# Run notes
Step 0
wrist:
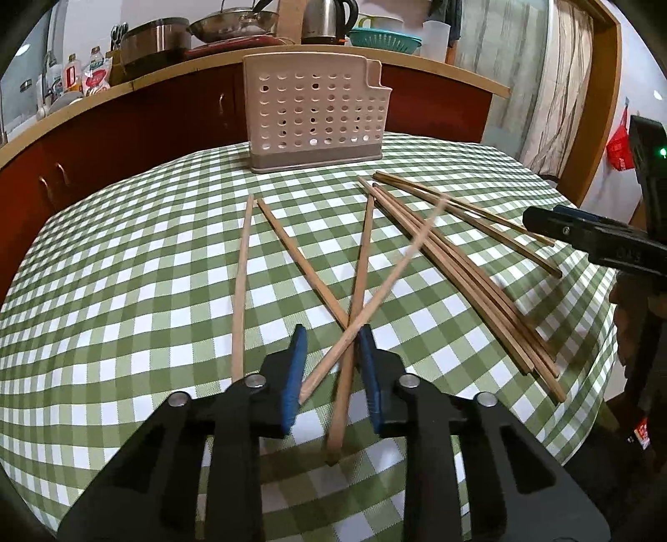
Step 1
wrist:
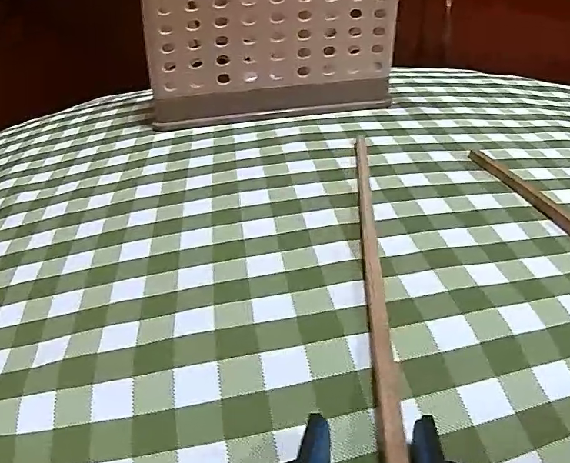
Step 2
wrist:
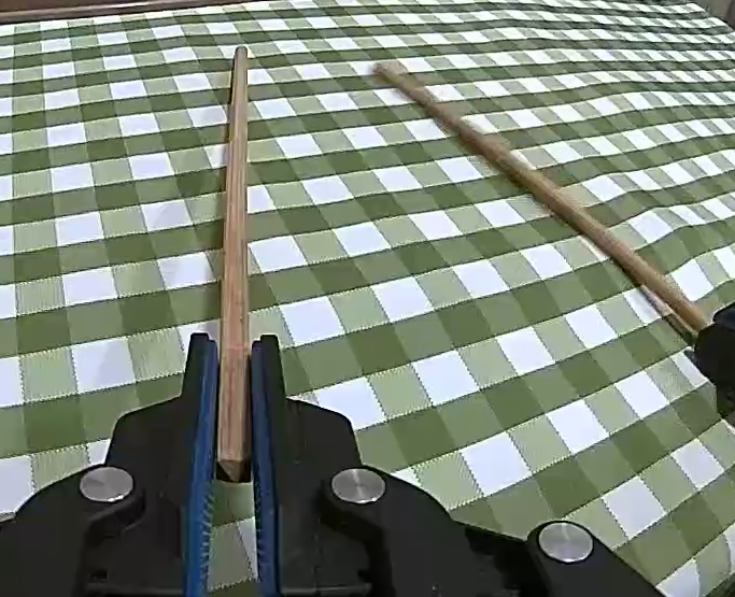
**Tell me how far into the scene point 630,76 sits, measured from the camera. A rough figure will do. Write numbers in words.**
Three hundred sixty-four millimetres.

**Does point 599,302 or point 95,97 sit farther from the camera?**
Point 95,97.

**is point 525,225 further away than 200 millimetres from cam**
Yes.

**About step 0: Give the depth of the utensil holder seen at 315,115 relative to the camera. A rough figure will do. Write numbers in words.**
Two hundred fifty-seven millimetres.

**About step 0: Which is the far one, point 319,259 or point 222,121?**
Point 222,121.

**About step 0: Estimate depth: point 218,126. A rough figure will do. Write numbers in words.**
Six hundred two millimetres.

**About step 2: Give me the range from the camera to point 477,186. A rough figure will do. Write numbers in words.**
Two hundred fifty millimetres.

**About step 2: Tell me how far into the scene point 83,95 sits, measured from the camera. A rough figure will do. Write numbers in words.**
Two hundred forty-nine millimetres.

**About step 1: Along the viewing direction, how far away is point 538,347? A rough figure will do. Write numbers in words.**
One hundred forty-four millimetres.

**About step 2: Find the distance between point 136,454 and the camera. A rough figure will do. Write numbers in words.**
Eighty-nine millimetres.

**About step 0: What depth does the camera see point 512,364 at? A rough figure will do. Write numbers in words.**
One hundred twenty-nine millimetres.

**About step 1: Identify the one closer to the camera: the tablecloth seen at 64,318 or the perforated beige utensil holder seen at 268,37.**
The tablecloth.

